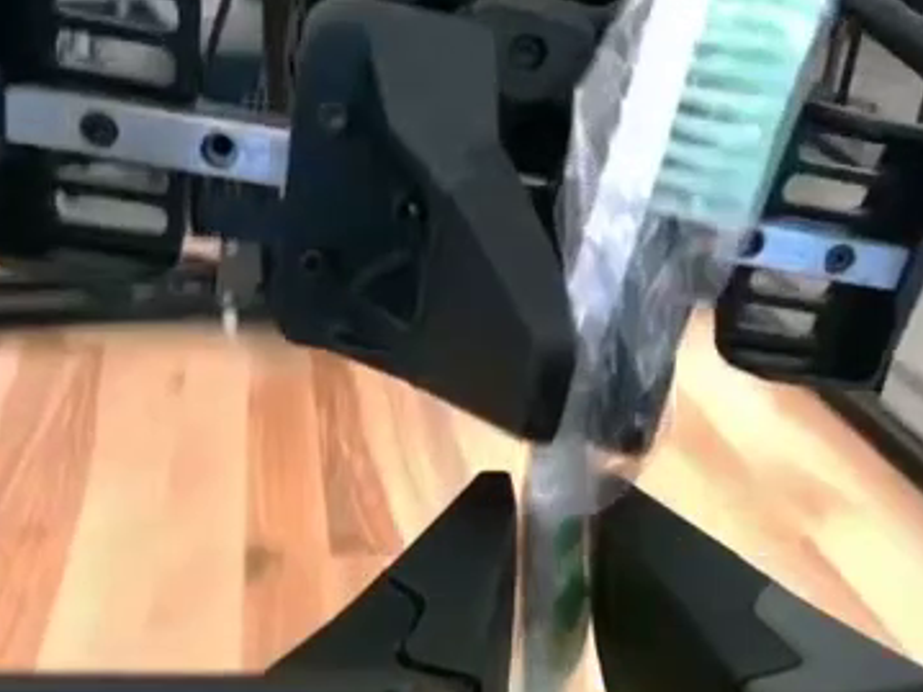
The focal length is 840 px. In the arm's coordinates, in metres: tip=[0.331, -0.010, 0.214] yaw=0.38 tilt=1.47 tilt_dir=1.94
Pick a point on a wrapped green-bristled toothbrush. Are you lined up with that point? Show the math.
Wrapped green-bristled toothbrush: at (703, 88)
Spot straight below the gripper: (551, 506)
Gap right in the picture ≈ 0.013 m
Gap up in the picture ≈ 0.002 m
Picture right, in the arm's axes = (cos(yaw), sin(yaw)) = (cos(0.38), sin(0.38)) = (0.929, 0.371)
Picture up, in the arm's axes = (-sin(yaw), cos(yaw)) = (-0.371, 0.929)
Move = gap right × picture right + gap up × picture up = 0.013 × (0.929, 0.371) + 0.002 × (-0.371, 0.929) = (0.011, 0.007) m
Goal = tip + move = (0.331, -0.010) + (0.011, 0.007) = (0.342, -0.003) m
Length of the move = √(0.011² + 0.007²) = 0.013 m
Lined up (within 0.02 m)? 0.013 < 0.02, so yes
